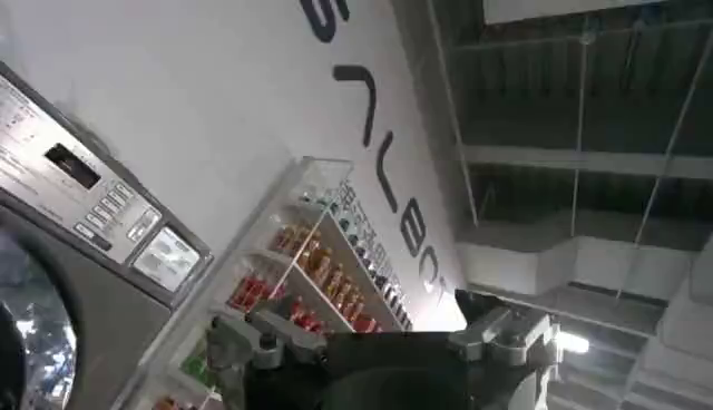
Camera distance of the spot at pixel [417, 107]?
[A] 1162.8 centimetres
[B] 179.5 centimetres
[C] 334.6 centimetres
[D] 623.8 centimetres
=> C
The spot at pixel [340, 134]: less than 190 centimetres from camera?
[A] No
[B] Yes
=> A
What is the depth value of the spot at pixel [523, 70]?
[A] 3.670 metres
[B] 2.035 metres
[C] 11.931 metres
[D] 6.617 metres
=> A
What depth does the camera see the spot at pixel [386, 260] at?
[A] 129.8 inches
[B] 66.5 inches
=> A
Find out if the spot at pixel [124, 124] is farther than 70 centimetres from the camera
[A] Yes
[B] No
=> A
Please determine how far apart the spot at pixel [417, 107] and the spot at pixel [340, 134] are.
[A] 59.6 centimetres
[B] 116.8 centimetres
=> B
